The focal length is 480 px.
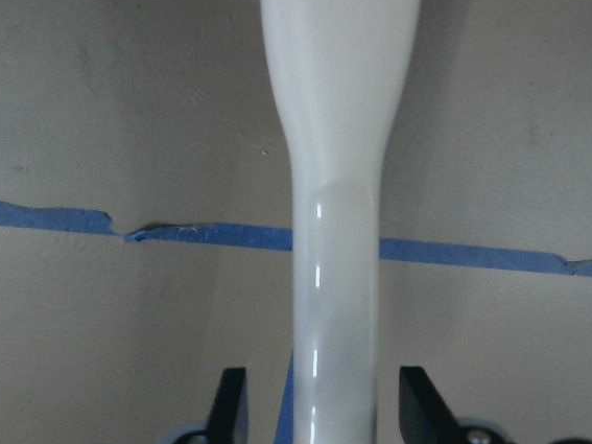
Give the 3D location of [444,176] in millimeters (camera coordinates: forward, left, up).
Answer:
(188, -58, 18)

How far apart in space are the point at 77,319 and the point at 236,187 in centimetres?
8.9

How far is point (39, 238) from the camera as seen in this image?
0.182 meters

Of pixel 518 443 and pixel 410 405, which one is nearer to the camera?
pixel 410 405

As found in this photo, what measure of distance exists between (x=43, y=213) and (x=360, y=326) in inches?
4.92

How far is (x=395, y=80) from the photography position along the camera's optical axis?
0.120m

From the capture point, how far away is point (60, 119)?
0.164 meters

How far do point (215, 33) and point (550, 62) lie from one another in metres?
0.118

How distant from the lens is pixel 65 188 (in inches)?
6.89

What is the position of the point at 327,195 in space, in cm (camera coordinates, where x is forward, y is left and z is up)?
(12.3, -0.8, 0.7)

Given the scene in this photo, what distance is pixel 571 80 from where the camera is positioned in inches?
6.92

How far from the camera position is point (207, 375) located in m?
0.220

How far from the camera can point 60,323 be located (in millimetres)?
200

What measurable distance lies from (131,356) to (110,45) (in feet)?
0.425

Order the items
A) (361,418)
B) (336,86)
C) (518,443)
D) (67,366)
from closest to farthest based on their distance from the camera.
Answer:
(336,86)
(361,418)
(67,366)
(518,443)

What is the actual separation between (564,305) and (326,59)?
0.177 m

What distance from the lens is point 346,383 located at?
0.437 feet

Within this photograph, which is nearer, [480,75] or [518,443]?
[480,75]

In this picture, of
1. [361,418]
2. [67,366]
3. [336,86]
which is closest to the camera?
[336,86]

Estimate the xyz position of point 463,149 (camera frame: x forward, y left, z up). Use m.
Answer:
(0.184, -0.063, 0.027)

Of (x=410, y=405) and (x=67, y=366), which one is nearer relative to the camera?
(x=410, y=405)

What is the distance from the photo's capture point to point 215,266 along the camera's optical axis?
0.642ft

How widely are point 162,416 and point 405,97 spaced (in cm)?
17.9
